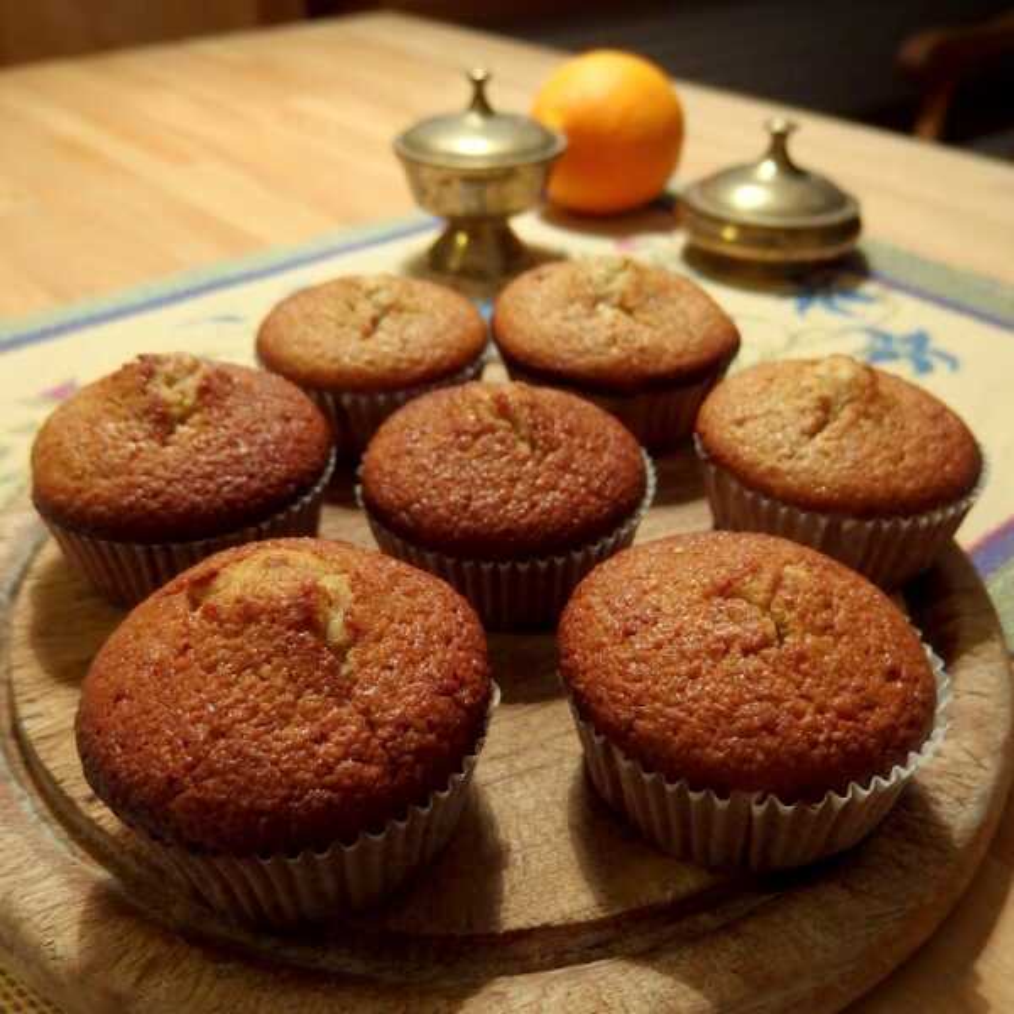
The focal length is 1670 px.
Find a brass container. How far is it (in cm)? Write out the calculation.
Location: (479, 181)
Edge pixels: (475, 278), (482, 70)
Size in the image = sqrt((482 - 475)**2 + (278 - 70)**2) = 208 px
Physical size ~ 9.2 cm
Depth = focal length * physical size / size in the image = 1670 * 9.2 / 208 = 73.9 cm
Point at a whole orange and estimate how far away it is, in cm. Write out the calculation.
Location: (610, 130)
Edge pixels: (610, 49), (610, 213)
Size in the image = 213 - 49 = 164 px
Physical size ~ 7.8 cm
Depth = focal length * physical size / size in the image = 1670 * 7.8 / 164 = 79.4 cm
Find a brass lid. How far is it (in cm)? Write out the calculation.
Location: (771, 208)
Edge pixels: (683, 201), (859, 217)
Size in the image = sqrt((859 - 683)**2 + (217 - 201)**2) = 177 px
Physical size ~ 7.8 cm
Depth = focal length * physical size / size in the image = 1670 * 7.8 / 177 = 73.6 cm
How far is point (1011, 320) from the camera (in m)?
0.71
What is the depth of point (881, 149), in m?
0.90
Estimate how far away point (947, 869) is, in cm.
47.5
